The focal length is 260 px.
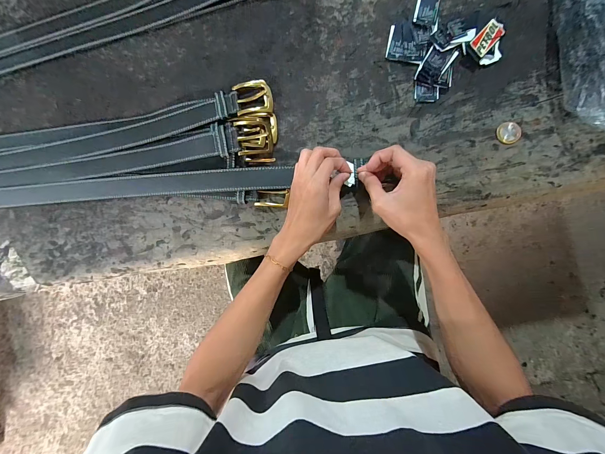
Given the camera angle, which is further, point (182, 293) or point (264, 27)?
point (182, 293)

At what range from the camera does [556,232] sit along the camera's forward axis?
3.451 feet

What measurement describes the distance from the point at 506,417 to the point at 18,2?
94.6 centimetres

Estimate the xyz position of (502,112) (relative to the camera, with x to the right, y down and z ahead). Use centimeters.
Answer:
(27.2, -15.5, 35.9)

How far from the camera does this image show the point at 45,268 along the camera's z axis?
0.438 m

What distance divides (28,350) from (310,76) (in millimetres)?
1863

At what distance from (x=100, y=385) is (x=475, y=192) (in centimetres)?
169.9

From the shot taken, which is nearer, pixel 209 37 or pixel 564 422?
pixel 564 422

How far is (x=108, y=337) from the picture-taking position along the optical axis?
1.269m

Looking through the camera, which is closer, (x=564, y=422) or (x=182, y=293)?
(x=564, y=422)

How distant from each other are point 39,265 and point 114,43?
1.275ft

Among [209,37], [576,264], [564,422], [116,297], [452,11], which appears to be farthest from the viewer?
[116,297]

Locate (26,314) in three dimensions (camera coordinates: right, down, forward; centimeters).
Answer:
(-134.6, 42.5, 128.5)

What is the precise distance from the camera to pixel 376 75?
384 mm

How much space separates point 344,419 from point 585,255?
1.313 metres

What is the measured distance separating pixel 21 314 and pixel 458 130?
1.924 m

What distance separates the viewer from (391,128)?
380mm

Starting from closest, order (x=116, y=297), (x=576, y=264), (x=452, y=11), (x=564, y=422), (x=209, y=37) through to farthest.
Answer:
(x=564, y=422)
(x=452, y=11)
(x=209, y=37)
(x=576, y=264)
(x=116, y=297)

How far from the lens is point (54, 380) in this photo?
1.284 m

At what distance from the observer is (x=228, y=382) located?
33.9 cm

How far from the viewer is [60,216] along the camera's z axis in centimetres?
44.0

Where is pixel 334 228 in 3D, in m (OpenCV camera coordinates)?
(0.047, 0.002, 0.390)

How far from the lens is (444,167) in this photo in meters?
0.367
